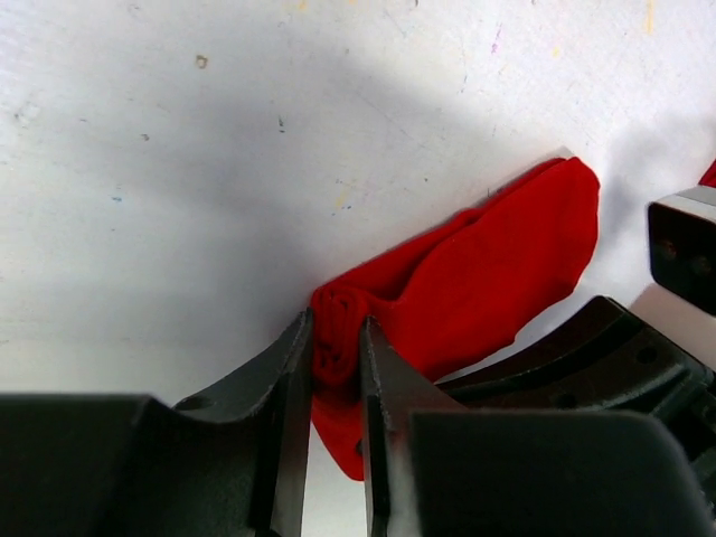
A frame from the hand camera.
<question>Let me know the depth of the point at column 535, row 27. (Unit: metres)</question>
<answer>Around 0.152 m.</answer>
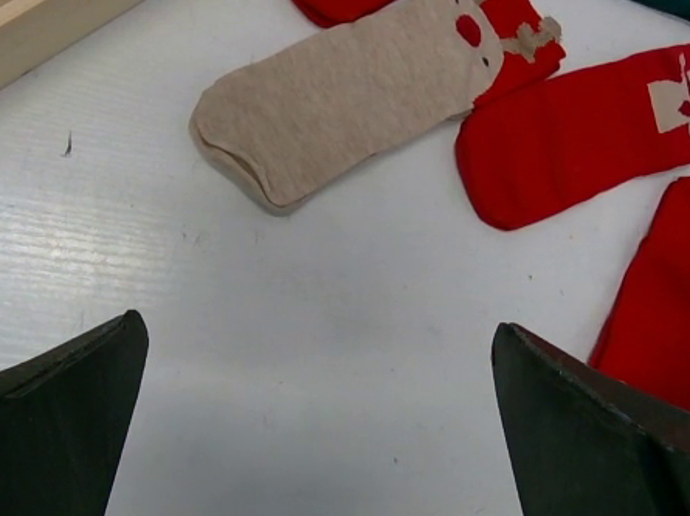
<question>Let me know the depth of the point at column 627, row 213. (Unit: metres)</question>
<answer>Around 0.419 m.</answer>
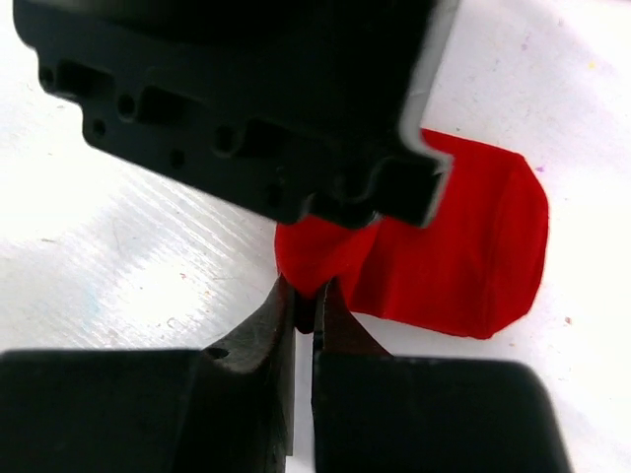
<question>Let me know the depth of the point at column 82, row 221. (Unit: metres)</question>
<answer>Around 0.155 m.</answer>
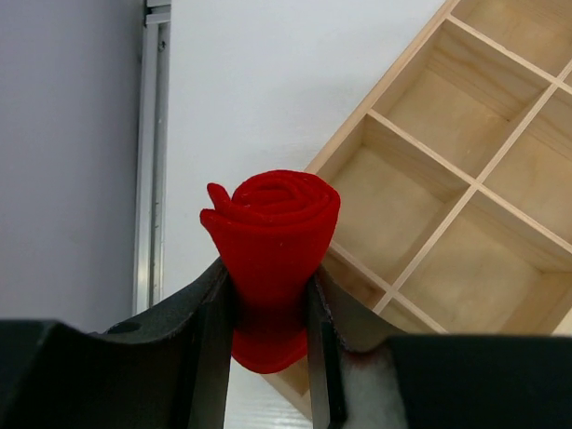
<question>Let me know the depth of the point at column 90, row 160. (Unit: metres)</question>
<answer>Around 0.269 m.</answer>
